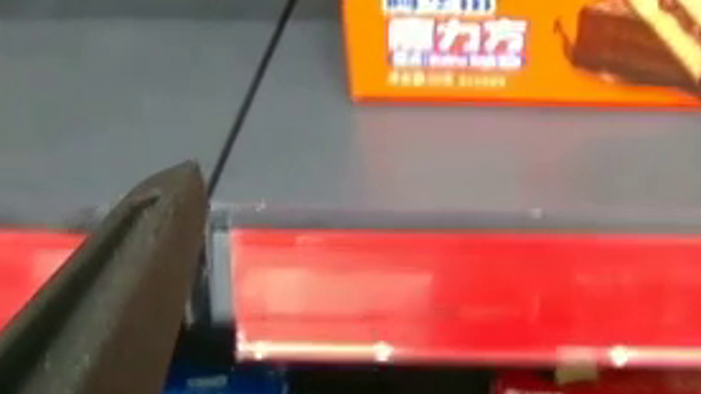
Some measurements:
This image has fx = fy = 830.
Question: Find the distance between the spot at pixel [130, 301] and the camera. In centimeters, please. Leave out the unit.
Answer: 9.9

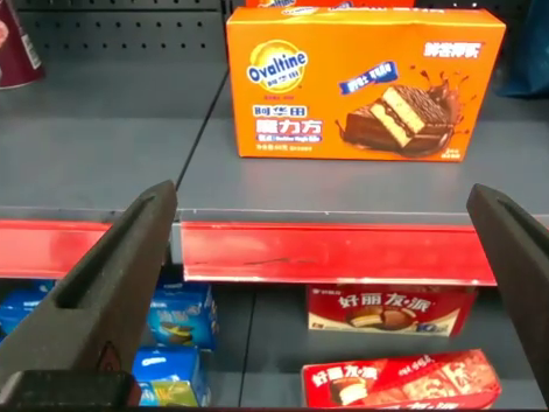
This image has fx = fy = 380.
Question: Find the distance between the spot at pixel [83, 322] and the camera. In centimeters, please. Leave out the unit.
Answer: 7.3

